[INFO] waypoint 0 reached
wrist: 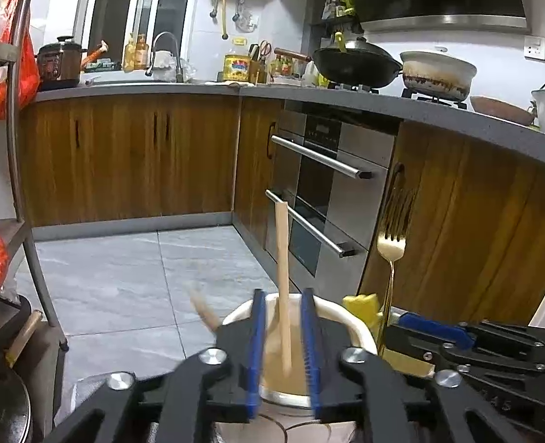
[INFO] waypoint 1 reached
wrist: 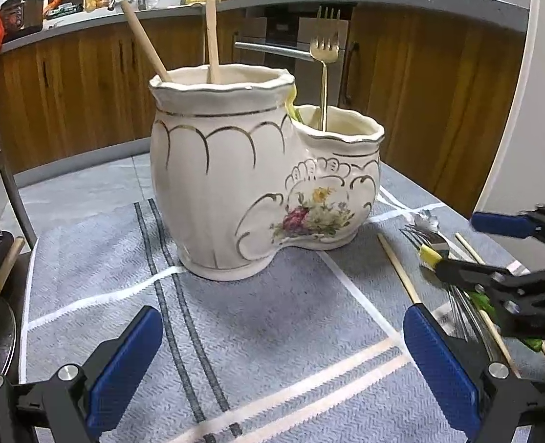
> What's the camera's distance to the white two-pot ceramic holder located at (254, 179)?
About 0.158 metres
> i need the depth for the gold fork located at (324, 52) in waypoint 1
About 0.244 metres
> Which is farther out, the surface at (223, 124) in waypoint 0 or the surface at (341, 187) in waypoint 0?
The surface at (223, 124) in waypoint 0
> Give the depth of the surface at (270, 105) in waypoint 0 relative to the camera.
About 1.165 metres
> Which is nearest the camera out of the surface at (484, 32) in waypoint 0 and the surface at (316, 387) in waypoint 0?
The surface at (316, 387) in waypoint 0
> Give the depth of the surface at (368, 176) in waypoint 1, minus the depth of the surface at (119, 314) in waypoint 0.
-0.763 metres
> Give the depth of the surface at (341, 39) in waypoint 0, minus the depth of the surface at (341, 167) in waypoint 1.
0.647 metres
